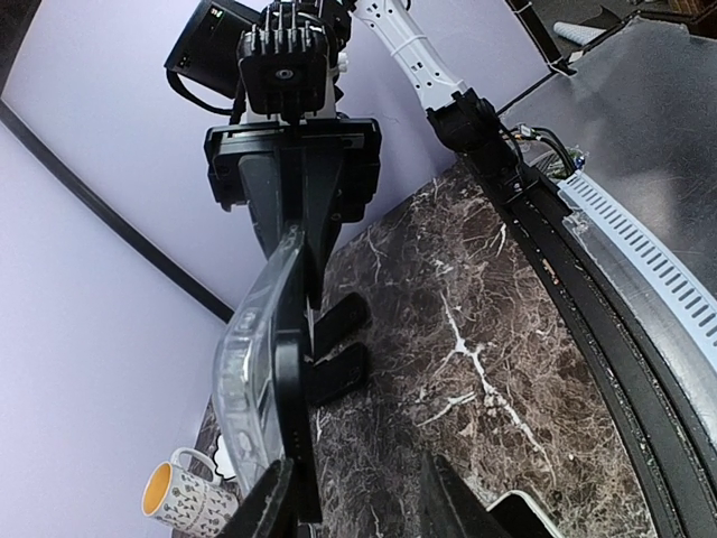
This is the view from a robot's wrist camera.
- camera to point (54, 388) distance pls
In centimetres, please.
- Maybe 54.9 cm.
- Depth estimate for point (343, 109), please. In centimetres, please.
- Its depth is about 73.0 cm.
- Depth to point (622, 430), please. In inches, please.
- It's 8.7 in away.
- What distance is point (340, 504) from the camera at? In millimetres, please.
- Looks like 364 mm.
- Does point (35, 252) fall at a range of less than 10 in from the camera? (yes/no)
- no
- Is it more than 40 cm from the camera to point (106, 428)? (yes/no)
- yes
